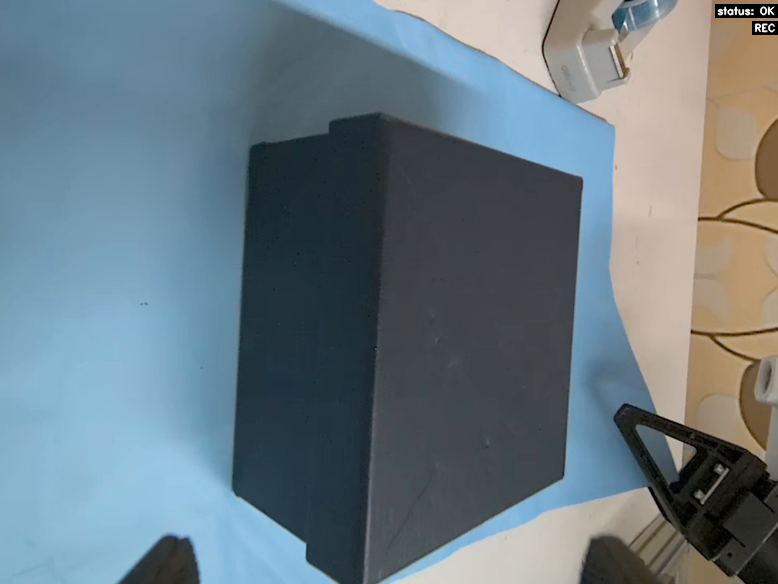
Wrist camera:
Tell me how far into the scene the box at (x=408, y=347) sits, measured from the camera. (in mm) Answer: 165mm
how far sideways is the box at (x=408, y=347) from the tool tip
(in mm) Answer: Right by 6mm
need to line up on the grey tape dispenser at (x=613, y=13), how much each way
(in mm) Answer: Right by 152mm, up by 65mm
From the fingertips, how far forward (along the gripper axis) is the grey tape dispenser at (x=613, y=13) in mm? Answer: 329mm
